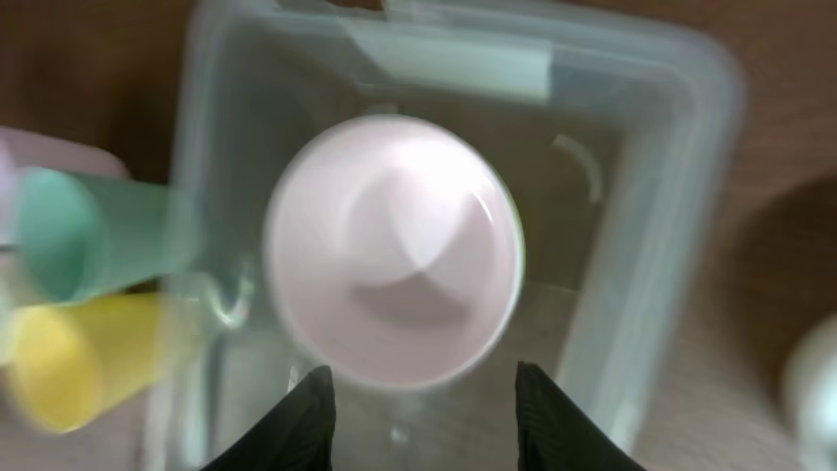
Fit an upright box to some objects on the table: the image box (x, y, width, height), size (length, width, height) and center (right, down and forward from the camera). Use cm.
- white cup: [264, 115, 260, 275], [12.0, 11.8, 7.2], [-0.7, 0.6, 22.0] cm

